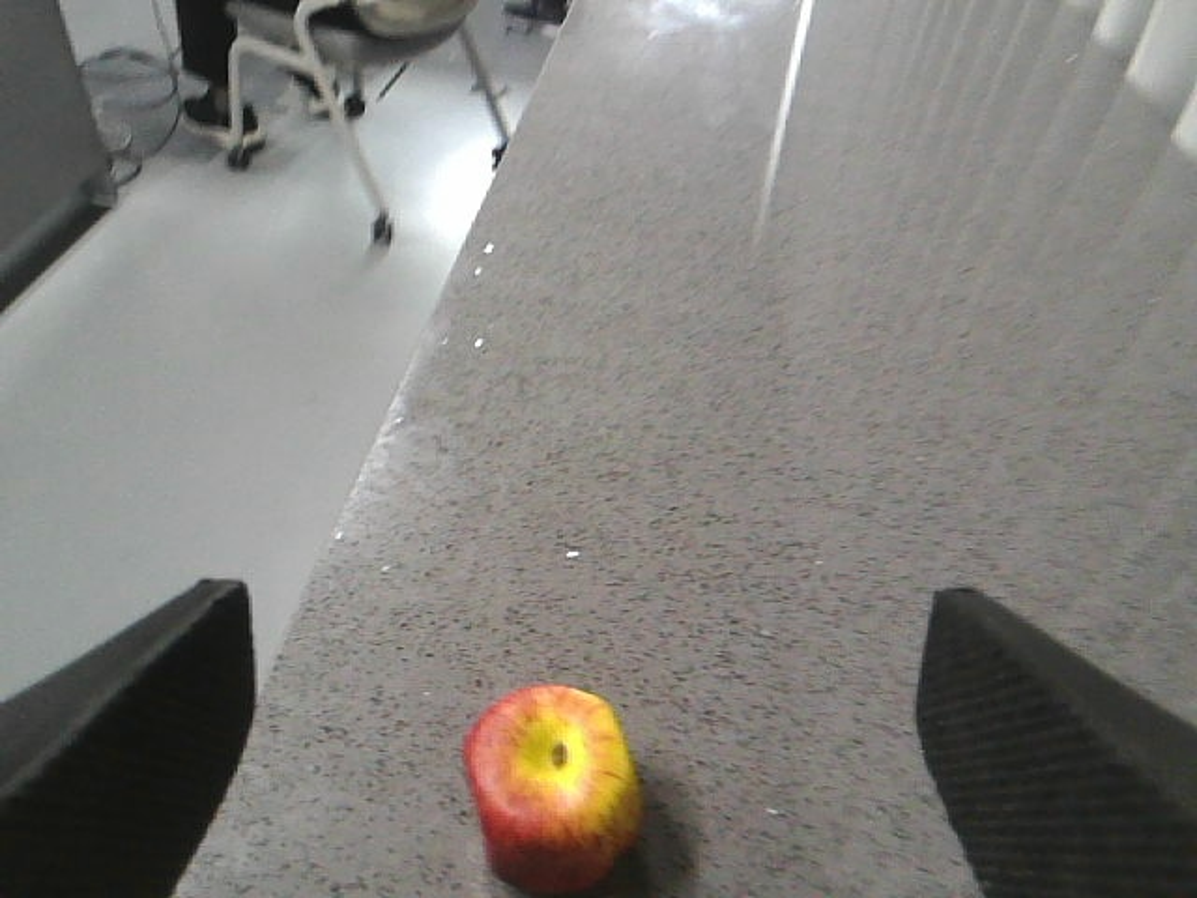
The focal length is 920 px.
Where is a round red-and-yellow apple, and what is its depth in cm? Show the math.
Location: (554, 786)
Edges: (477, 806), (635, 769)
Apparent size = √((635 - 477)² + (806 - 769)²) = 162 px
True size ≈ 5.9 cm
Distance = focal length · true size / apparent size = 920 · 5.9 / 162 = 33.5 cm
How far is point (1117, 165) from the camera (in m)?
0.889
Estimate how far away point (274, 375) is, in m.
1.885
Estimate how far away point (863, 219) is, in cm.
78.3
